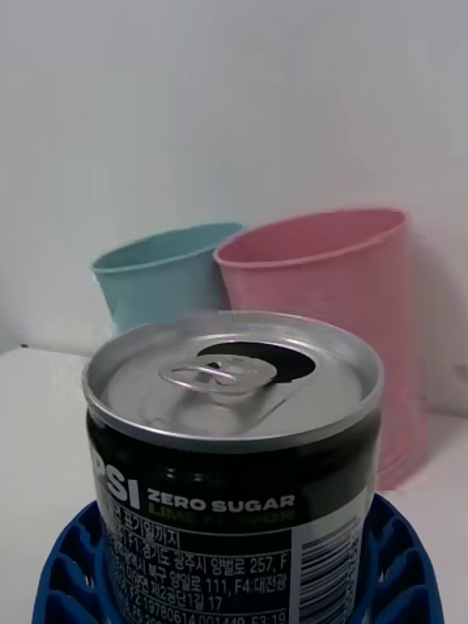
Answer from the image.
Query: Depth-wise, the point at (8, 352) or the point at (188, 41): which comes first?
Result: point at (188, 41)
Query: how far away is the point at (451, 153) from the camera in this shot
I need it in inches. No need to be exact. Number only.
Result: 17
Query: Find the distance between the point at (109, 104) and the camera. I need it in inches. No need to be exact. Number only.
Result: 25
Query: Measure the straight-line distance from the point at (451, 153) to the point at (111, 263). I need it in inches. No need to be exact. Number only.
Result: 14
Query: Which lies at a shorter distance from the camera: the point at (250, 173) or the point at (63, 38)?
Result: point at (250, 173)
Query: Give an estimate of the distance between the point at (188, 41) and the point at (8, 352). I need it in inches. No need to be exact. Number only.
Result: 30
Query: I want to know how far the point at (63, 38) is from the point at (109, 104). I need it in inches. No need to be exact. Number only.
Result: 4
